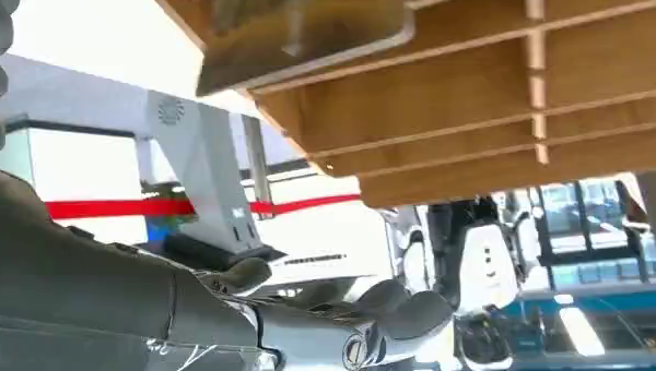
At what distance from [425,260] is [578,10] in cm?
201.8

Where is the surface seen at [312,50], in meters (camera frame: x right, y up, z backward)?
(-0.004, 0.031, -0.109)

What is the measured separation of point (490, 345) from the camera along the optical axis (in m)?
2.160

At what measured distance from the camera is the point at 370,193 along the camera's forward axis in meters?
0.265

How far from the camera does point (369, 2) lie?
0.107 m

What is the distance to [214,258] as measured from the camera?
54.82 inches

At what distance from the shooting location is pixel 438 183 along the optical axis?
9.98 inches

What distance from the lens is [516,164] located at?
23.9cm

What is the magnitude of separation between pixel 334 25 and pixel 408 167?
0.445ft

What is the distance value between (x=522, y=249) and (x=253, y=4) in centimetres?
233.3

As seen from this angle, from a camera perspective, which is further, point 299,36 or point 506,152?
point 506,152

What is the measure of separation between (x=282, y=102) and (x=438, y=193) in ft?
0.332

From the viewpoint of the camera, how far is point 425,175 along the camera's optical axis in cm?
25.5

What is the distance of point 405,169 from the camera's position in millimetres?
237

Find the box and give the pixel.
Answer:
[539,117]

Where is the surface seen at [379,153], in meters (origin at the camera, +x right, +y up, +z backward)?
(0.026, 0.016, -0.239)
